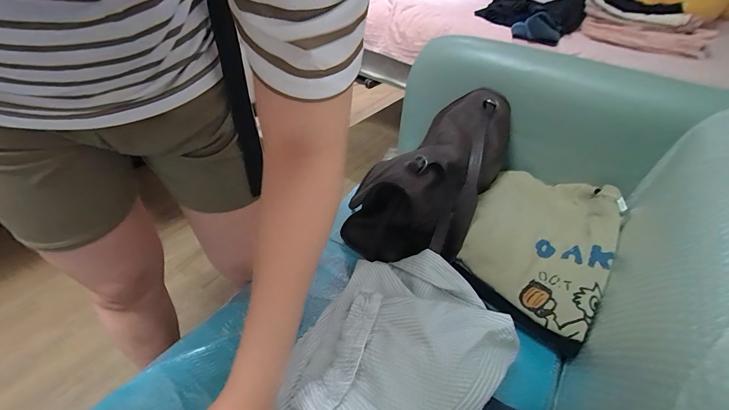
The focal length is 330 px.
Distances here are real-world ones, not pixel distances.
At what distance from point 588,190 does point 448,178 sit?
1.130 ft

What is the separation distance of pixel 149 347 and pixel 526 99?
860 mm

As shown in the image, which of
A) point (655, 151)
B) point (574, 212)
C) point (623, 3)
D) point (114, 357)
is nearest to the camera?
point (655, 151)

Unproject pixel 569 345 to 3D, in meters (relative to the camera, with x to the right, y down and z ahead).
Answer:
(0.295, 0.201, 0.470)

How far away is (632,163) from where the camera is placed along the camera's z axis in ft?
1.804

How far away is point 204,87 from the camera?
41.8 cm

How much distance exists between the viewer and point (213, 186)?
18.51 inches

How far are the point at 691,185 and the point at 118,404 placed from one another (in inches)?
33.27

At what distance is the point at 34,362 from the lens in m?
0.815

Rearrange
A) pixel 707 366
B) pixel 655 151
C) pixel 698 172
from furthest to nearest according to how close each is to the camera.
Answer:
1. pixel 655 151
2. pixel 698 172
3. pixel 707 366

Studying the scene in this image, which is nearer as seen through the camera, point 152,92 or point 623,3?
point 152,92

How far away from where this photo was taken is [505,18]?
103.9 centimetres

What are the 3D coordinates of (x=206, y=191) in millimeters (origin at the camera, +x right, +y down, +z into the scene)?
(-229, -19, 473)

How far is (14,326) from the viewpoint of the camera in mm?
865

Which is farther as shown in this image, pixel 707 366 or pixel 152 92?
pixel 152 92

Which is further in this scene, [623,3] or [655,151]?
[623,3]

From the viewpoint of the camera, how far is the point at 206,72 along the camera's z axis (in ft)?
1.356

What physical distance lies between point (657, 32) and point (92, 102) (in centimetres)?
128.1

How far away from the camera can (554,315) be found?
1.559ft

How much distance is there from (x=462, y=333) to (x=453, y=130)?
0.328 meters

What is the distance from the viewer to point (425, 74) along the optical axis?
760mm

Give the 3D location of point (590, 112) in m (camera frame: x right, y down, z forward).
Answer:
(0.369, -0.150, 0.534)

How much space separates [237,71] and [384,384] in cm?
41.5
